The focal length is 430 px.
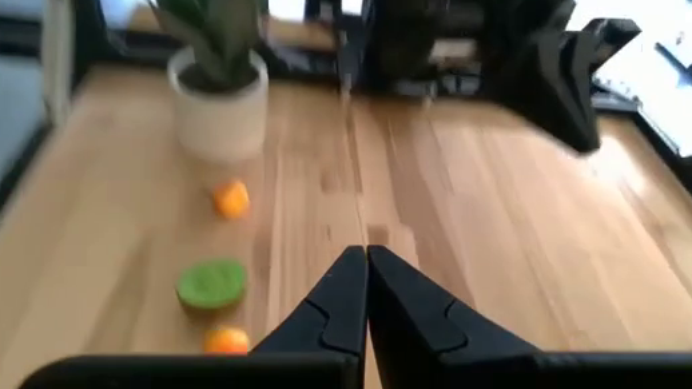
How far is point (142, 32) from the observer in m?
0.553

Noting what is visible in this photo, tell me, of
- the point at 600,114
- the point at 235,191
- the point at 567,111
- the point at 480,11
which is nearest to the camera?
the point at 567,111

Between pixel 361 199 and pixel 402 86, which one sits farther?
pixel 402 86

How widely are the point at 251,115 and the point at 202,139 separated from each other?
0.055 meters

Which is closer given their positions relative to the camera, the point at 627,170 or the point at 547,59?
the point at 547,59

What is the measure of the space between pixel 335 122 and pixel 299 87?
81 millimetres

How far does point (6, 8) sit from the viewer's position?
54.9 cm

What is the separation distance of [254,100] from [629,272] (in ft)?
1.324

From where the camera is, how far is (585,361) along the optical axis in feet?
0.118

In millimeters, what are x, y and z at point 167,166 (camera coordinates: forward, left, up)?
(428, 180, 28)

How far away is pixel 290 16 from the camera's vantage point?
67.7cm

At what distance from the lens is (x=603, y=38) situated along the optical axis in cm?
31.2

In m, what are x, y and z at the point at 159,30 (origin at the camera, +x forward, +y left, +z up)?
(0.565, 0.250, 0.221)

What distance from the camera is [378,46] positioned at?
52.4cm

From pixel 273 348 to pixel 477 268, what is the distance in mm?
374

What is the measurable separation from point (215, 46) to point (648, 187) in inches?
20.33

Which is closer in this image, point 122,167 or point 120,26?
point 122,167

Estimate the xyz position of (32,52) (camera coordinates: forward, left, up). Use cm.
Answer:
(51.5, 38.9, 17.6)

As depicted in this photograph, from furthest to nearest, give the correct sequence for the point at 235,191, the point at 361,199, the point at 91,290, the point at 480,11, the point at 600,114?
the point at 600,114
the point at 361,199
the point at 235,191
the point at 91,290
the point at 480,11

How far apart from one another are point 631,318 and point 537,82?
255 millimetres

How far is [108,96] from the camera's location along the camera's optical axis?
1.597ft

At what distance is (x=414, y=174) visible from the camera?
0.481m

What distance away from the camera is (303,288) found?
361mm
